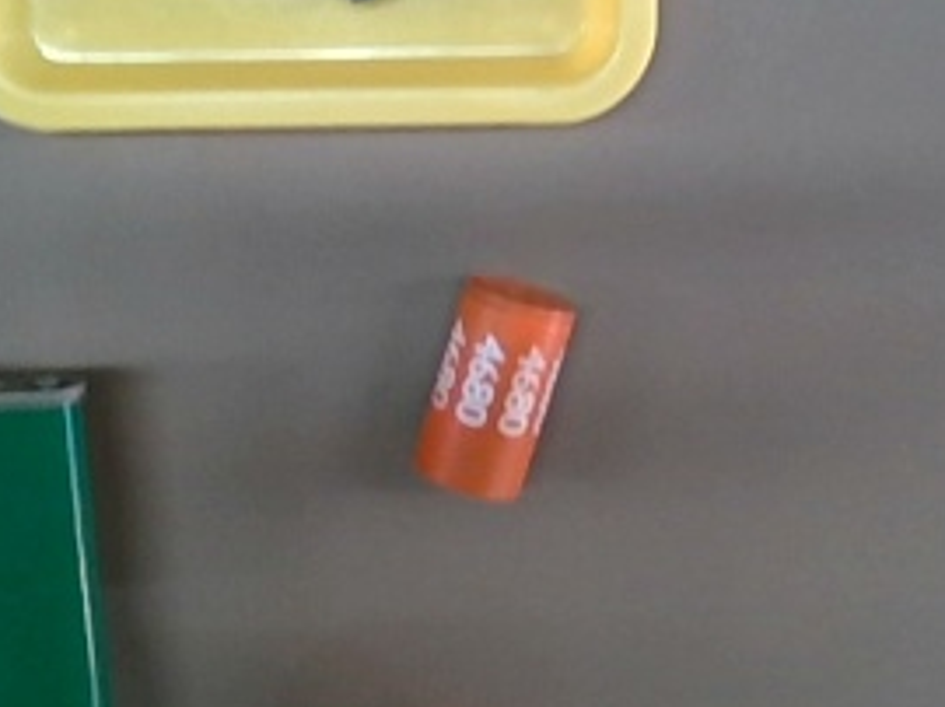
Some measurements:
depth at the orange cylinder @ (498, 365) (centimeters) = 52.3
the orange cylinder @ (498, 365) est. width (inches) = 1.8
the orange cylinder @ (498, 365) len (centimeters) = 8.5
